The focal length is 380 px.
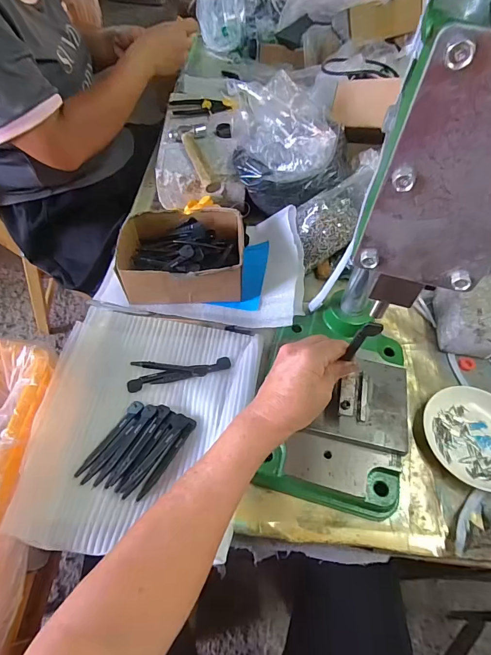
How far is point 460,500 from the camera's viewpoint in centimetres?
39.9

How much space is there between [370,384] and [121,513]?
29.0cm

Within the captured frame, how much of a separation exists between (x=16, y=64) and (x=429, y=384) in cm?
70.2

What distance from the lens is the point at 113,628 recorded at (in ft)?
0.751

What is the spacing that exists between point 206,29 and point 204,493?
3.627 feet

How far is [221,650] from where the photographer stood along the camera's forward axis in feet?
2.372

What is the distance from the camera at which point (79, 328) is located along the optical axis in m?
0.482

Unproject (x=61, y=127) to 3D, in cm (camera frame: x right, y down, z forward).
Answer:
(-27.9, -30.4, 57.9)

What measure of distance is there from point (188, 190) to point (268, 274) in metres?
0.191

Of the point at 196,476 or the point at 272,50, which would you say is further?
the point at 272,50

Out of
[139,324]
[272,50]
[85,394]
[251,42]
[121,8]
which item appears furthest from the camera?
[121,8]

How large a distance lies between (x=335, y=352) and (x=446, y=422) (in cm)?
21.1

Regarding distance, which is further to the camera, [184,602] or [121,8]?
[121,8]

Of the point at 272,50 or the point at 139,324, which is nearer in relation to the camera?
the point at 139,324

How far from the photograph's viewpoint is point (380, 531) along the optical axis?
14.98 inches

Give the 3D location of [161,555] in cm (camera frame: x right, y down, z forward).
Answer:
(-5.7, 15.5, 25.9)

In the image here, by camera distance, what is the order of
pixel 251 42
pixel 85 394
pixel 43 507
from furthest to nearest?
pixel 251 42
pixel 85 394
pixel 43 507

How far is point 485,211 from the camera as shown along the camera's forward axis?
0.647 ft

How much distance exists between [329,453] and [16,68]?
2.098 feet

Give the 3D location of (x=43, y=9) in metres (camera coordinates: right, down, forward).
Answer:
(-0.320, -0.503, 0.604)

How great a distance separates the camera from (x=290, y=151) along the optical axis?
51.9 centimetres

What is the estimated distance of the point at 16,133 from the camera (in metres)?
0.557

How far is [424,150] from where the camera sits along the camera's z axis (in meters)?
0.182
